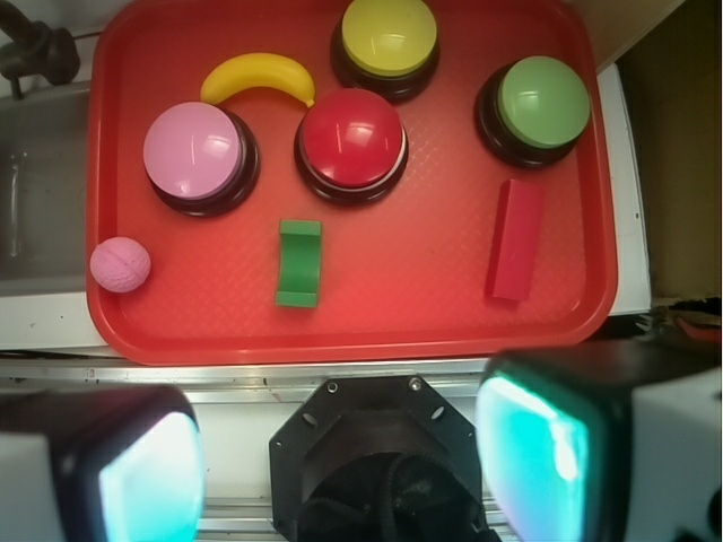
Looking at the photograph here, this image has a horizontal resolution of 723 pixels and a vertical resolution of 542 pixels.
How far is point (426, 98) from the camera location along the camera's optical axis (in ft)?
0.991

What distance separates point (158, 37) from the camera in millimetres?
300

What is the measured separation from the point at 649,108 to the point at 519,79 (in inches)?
5.27

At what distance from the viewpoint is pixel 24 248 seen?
294 mm

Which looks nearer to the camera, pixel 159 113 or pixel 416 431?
pixel 416 431

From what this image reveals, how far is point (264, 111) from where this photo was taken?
297mm

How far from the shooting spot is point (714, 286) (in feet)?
0.820

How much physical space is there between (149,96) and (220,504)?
0.333 meters

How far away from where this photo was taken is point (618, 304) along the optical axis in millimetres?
298

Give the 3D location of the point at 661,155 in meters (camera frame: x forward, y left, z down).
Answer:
(0.288, -0.267, -0.102)

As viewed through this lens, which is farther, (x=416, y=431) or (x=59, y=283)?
(x=59, y=283)

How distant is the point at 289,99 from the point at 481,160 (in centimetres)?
16.4

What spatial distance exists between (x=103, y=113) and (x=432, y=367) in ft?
1.087

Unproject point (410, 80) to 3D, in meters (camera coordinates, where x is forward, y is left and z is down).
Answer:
(0.286, -0.053, -0.153)

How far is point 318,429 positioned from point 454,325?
131 mm

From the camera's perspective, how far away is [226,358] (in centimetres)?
28.0

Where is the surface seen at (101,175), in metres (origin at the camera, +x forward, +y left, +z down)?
(0.283, 0.191, -0.079)

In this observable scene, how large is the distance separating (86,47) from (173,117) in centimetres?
13.5

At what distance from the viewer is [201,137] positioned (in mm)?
262

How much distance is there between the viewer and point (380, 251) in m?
0.295
